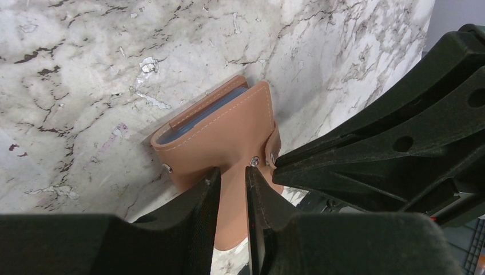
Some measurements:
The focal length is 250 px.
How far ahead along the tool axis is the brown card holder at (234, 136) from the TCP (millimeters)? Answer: 16mm
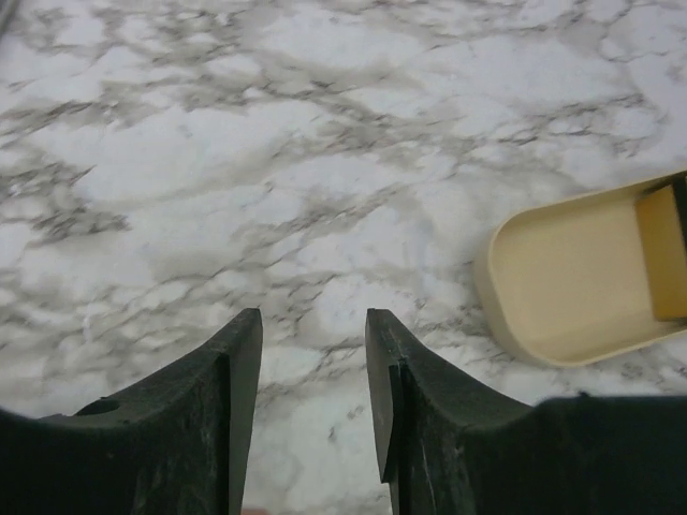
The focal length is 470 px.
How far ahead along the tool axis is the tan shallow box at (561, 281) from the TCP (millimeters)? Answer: 114mm
